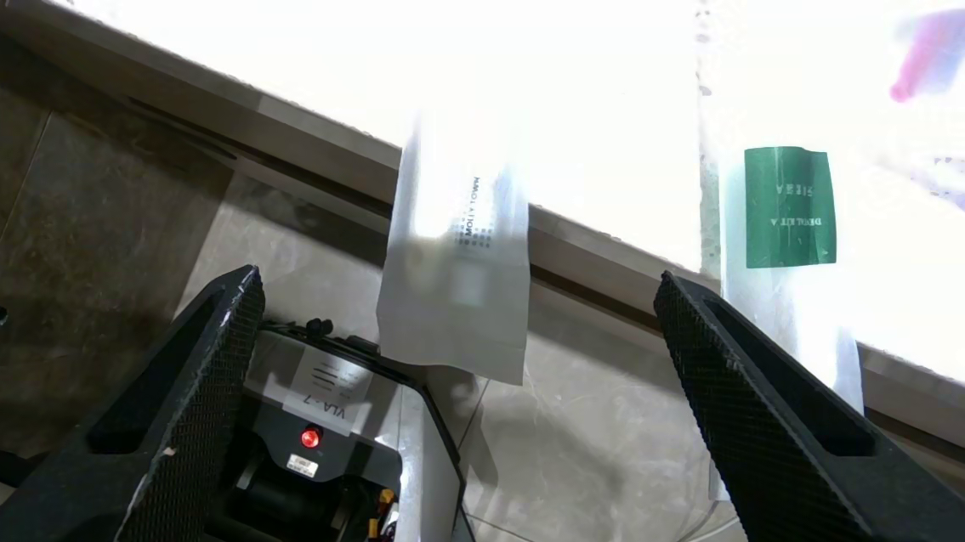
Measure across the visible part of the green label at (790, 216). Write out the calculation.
Real size ≈ 2.8 cm
Edges: (789, 147), (791, 265)
Apparent size = √((791 - 789)² + (265 - 147)²) = 118 px
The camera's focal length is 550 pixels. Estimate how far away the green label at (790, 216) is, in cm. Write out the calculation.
Depth = focal length × real size / apparent size = 550 × 2.8 / 118 = 13.1 cm
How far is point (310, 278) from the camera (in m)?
1.02
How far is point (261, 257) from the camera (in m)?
1.02
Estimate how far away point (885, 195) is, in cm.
14.5
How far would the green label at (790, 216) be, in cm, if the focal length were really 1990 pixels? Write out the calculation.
Depth = focal length × real size / apparent size = 1990 × 2.8 / 118 = 47.2 cm
